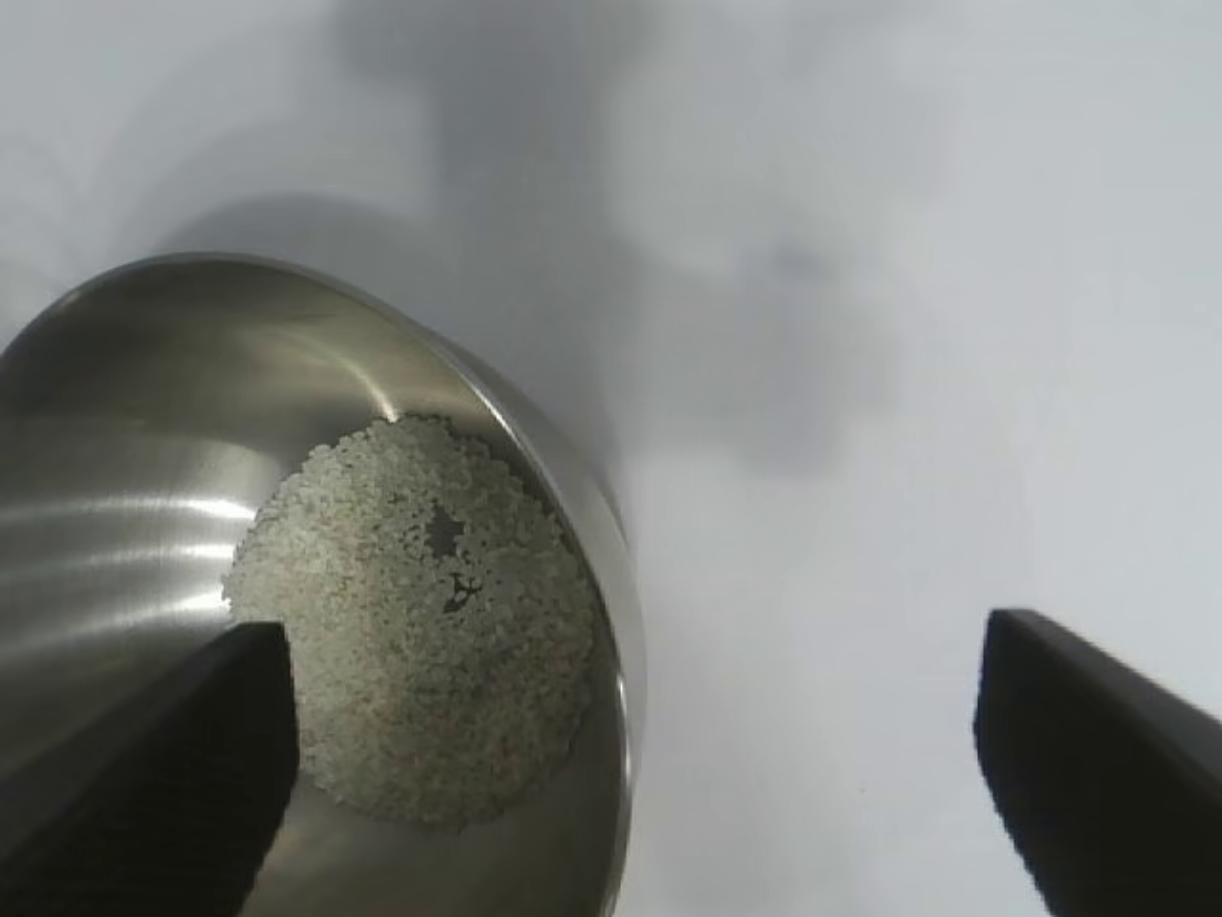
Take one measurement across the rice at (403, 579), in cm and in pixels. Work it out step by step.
True span ≈ 12.6 cm
Endpoints: (340, 439), (506, 807)
Span in the image = √((506 - 340)² + (807 - 439)²) = 404 px
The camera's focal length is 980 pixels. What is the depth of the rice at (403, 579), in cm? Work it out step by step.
Distance from the camera = focal length × true span / span in the image = 980 × 12.6 / 404 = 30.6 cm
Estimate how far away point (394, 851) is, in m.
0.305
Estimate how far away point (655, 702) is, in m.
0.300
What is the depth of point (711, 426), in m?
0.293
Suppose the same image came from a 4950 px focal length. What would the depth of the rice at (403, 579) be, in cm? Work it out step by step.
Distance from the camera = focal length × true span / span in the image = 4950 × 12.6 / 404 = 154.4 cm
